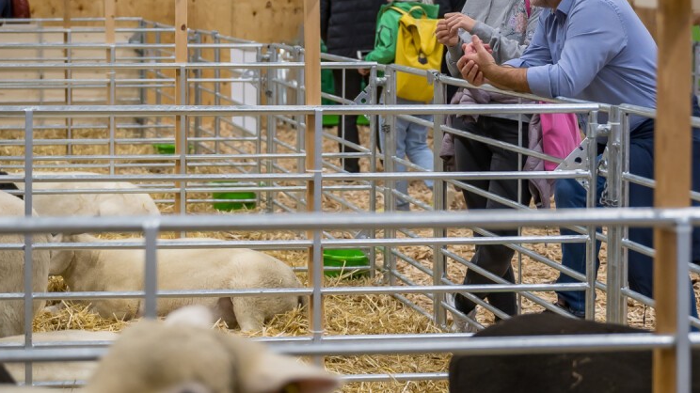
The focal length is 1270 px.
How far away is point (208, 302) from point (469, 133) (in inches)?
61.4

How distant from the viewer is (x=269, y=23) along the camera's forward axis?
16.4 meters

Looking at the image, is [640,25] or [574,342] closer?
[574,342]

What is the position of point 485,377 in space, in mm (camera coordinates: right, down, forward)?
(338, 453, 3164)

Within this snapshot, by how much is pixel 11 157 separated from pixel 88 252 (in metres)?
1.06

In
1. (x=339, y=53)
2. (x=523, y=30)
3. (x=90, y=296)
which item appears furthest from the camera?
(x=339, y=53)

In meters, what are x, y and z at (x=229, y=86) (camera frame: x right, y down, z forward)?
(-1.26, -1.14, 13.26)

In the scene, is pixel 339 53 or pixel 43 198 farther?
pixel 339 53

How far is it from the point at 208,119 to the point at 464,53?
32.9 feet

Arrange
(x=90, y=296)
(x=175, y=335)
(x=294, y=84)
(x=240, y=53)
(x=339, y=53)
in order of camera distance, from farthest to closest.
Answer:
(x=240, y=53), (x=339, y=53), (x=294, y=84), (x=90, y=296), (x=175, y=335)

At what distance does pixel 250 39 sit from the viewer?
16095 millimetres

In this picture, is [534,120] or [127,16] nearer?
[534,120]

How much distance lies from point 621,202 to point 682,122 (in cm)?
243

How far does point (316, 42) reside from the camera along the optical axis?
540cm

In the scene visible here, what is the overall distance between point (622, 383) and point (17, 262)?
3.45m

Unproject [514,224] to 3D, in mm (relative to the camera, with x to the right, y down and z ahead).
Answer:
(333, 56, 2572)

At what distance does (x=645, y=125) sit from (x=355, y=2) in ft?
22.2

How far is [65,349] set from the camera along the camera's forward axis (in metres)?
2.59

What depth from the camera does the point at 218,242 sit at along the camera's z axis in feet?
16.5

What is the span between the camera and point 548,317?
3318mm

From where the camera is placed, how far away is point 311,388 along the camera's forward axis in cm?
218

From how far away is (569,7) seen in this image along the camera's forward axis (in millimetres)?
5362

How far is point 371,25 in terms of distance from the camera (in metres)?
11.8
